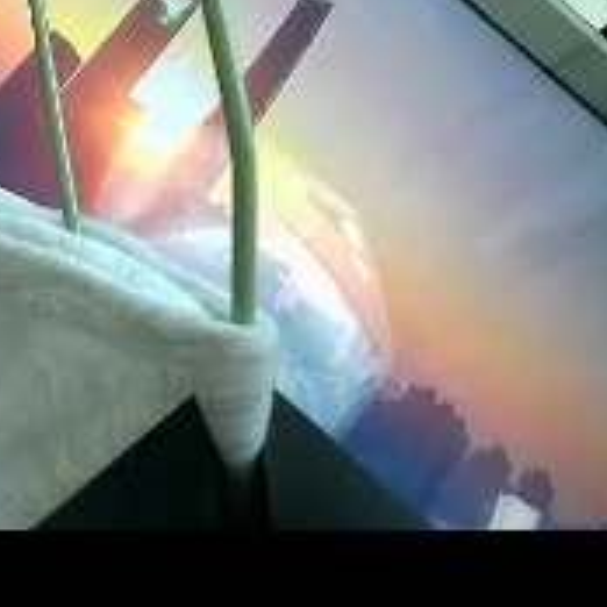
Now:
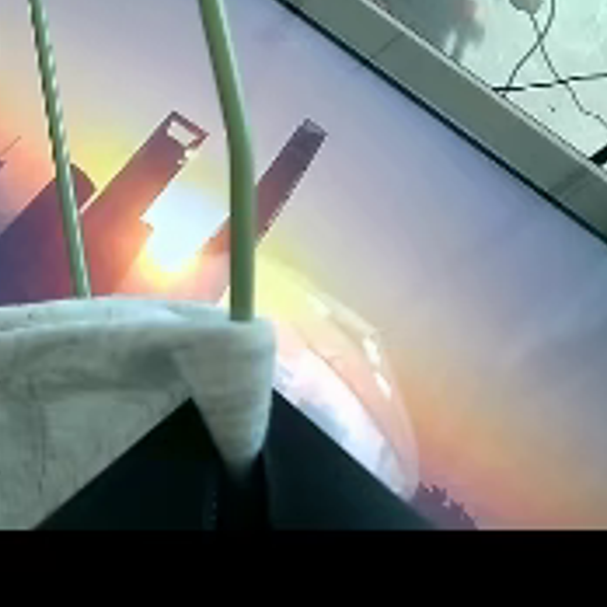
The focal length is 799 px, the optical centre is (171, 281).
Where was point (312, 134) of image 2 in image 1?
[318, 3]
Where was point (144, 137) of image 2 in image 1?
[134, 0]
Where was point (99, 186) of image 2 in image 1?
[84, 56]
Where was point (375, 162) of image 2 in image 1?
[378, 34]
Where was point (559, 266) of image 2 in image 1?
[561, 152]
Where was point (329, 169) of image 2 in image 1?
[330, 41]
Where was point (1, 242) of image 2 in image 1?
out of view
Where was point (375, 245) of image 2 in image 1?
[374, 127]
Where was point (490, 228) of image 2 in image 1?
[494, 109]
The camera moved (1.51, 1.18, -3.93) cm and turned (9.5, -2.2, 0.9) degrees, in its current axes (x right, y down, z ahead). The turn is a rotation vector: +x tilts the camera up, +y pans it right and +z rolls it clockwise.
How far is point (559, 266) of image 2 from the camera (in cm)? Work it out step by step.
Same point in image 1: (561, 152)
Lens distortion: small
Corrected for the turn = (561, 152) rotated by (-9.5, 2.2, -0.9) degrees = (593, 278)
Shift in x = 593 - 559 = 34 px
Pixels from centre = 593 - 171 = 422 px
Depth = (focal length * move right - pixels from centre * move ahead) / shift = (799 * 1.51 - 422 * (-3.93)) / 34 = (1206.49 - (-1658.46)) / 34 = 2864.95 / 34 = 84.3 cm
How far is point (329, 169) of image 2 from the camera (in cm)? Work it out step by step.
Same point in image 1: (330, 41)
Lens distortion: small
Corrected for the turn = (330, 41) rotated by (-9.5, 2.2, -0.9) degrees = (353, 176)
Shift in x = 353 - 329 = 24 px
Pixels from centre = 353 - 171 = 182 px
Depth = (focal length * move right - pixels from centre * move ahead) / shift = (799 * 1.51 - 182 * (-3.93)) / 24 = (1206.49 - (-715.26)) / 24 = 1921.75 / 24 = 80.1 cm
